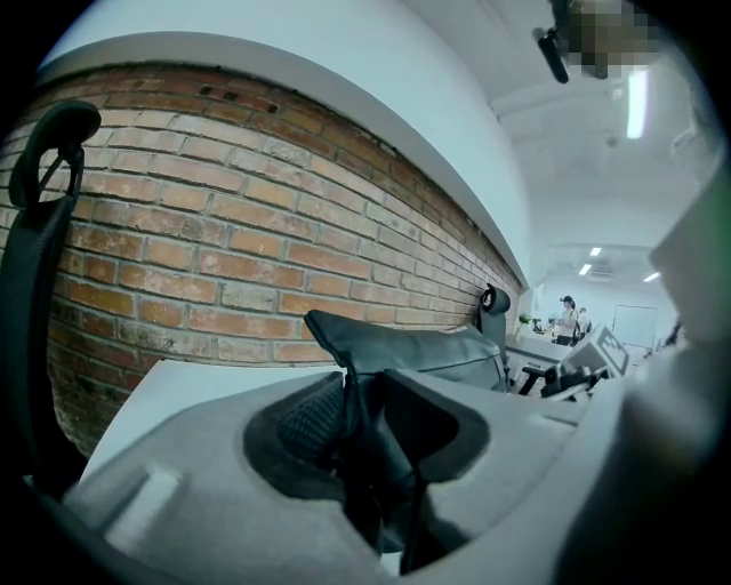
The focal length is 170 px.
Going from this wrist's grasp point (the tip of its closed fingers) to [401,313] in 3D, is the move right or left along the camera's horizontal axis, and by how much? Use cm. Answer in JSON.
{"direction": "right", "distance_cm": 11.5}

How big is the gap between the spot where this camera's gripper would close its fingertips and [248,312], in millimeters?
334

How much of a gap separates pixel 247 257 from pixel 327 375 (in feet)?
1.094

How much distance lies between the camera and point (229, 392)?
0.841 ft

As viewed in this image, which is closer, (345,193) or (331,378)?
(331,378)

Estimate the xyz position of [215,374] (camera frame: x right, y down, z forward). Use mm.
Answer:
(-308, 171, 267)

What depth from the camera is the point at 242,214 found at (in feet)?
0.972

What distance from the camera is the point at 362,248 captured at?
0.469m

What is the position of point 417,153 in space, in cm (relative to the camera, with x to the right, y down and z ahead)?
(16.3, -43.3, 44.8)

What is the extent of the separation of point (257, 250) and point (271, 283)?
7.7 centimetres

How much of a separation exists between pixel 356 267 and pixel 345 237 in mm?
88

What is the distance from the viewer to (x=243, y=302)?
12.49 inches

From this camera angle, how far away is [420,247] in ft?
1.994

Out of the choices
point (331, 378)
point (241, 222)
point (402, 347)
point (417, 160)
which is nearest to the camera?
point (331, 378)

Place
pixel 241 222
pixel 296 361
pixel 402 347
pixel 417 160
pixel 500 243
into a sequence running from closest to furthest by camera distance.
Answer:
1. pixel 402 347
2. pixel 241 222
3. pixel 296 361
4. pixel 417 160
5. pixel 500 243

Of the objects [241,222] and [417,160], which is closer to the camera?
[241,222]

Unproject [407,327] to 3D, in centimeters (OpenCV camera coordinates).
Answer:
(15.0, 13.3, 60.8)

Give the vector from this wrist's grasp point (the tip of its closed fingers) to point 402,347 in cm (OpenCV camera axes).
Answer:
(2.0, -0.9, 1.7)

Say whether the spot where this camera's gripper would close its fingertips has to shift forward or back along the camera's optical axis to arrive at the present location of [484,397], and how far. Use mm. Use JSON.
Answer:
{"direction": "back", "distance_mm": 54}

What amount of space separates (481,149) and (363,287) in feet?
2.905

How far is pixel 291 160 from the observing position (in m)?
0.333

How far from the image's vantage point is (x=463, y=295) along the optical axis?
83.9cm

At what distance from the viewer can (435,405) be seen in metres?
0.061

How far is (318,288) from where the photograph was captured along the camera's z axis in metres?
0.409

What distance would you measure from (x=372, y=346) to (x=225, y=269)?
34.6 centimetres

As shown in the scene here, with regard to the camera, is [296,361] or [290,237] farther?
[296,361]

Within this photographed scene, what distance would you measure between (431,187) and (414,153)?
0.200 m
